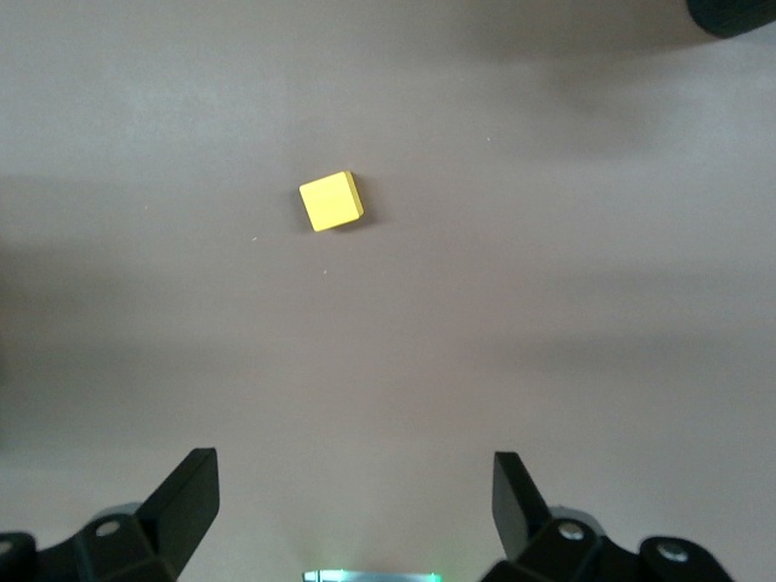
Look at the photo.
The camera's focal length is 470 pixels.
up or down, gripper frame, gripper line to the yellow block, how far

Up by 0.114 m

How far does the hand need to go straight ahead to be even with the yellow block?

0.334 m

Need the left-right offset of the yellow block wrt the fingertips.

Left by 0.046 m

